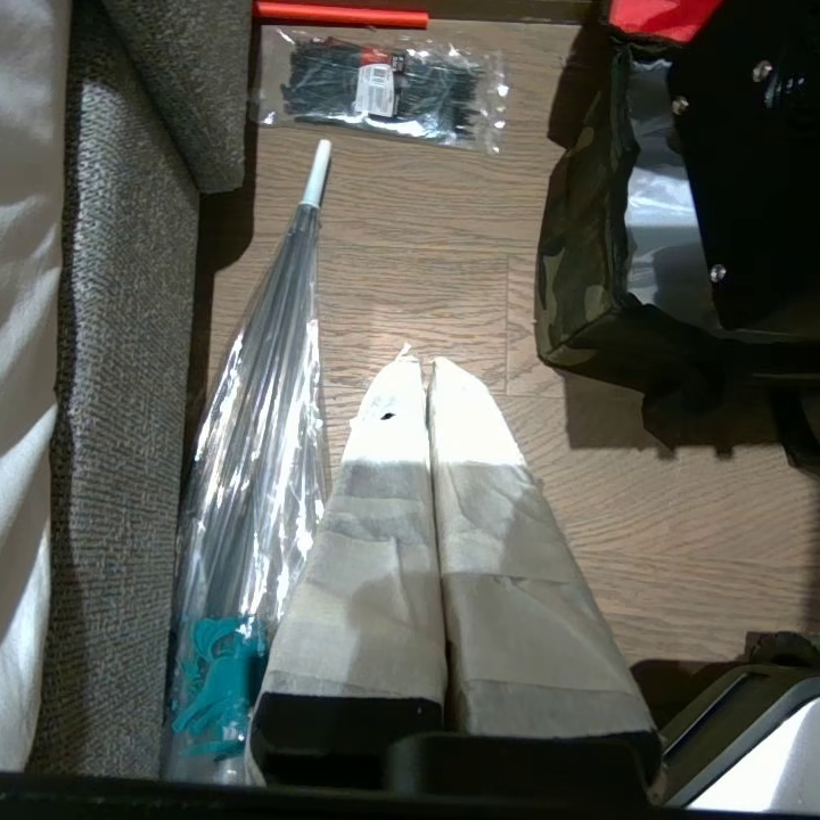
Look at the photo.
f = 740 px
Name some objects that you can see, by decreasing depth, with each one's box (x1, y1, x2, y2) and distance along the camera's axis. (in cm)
1. pack of black zip ties: [253, 28, 509, 154]; 71.2 cm
2. clear plastic umbrella: [162, 140, 330, 784]; 58.8 cm
3. gray fabric sofa: [28, 0, 251, 777]; 42.6 cm

